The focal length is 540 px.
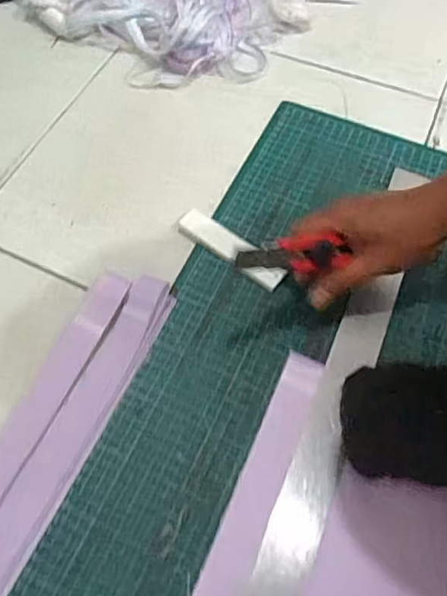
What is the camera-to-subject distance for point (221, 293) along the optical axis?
1.703ft

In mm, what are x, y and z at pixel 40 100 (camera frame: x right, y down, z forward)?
(-225, -244, 636)

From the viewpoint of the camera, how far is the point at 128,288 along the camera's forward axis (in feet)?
1.632

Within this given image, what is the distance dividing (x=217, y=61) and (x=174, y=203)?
0.210 meters

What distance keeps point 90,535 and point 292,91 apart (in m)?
0.524

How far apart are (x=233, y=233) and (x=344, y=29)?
1.245ft

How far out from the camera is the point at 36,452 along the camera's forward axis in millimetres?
449

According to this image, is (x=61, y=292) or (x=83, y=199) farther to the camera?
(x=83, y=199)

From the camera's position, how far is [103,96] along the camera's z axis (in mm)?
634

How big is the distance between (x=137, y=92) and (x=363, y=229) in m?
0.352

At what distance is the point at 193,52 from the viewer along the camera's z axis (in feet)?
2.066

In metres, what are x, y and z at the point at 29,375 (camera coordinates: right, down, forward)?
(-0.172, 0.068, 0.478)

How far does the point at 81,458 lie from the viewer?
44.8cm

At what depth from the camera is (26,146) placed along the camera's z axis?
593mm

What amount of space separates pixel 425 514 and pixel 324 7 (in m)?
0.634

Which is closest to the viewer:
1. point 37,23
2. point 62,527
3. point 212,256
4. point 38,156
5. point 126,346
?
point 62,527

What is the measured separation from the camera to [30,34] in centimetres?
69.2

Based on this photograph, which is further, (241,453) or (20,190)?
(20,190)

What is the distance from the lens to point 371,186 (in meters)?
0.587

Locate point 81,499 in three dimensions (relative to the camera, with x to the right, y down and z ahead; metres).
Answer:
(-0.112, 0.155, 0.434)

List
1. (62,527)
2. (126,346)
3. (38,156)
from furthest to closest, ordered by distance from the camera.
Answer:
(38,156) → (126,346) → (62,527)

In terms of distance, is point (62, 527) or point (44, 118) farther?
point (44, 118)

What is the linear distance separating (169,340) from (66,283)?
4.61 inches
